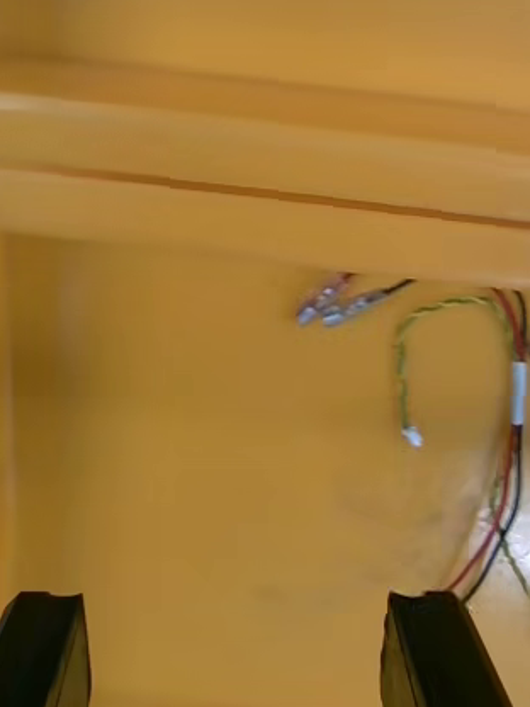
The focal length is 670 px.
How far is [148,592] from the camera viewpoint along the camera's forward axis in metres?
0.283

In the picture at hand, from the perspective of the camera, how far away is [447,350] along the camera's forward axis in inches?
9.18

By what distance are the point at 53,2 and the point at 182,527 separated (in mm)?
192

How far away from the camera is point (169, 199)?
5.79 inches

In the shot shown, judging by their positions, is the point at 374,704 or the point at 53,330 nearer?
the point at 53,330

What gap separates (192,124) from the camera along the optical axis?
5.53 inches

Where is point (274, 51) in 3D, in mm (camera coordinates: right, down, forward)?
(3, -89, 191)

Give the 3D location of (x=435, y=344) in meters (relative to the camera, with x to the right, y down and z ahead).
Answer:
(0.058, -0.004, 0.232)

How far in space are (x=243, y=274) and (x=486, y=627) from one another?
18.2 cm

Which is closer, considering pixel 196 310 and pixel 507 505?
pixel 196 310

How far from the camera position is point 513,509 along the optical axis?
10.20 inches

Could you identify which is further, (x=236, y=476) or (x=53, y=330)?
(x=236, y=476)

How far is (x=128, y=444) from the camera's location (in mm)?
252

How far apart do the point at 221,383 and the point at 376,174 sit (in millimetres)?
114

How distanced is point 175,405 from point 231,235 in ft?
0.349

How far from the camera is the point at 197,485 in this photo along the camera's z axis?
25.9 centimetres

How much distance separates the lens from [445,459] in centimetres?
25.3

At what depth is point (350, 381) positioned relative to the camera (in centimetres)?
23.9

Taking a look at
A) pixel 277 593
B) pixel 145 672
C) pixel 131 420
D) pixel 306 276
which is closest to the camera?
pixel 306 276

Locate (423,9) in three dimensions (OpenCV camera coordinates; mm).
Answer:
(46, -99, 185)

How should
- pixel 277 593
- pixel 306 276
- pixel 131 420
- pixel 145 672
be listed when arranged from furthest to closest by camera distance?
pixel 145 672
pixel 277 593
pixel 131 420
pixel 306 276

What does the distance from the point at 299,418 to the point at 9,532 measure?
12.6 centimetres

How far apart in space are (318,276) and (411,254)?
7.0 cm
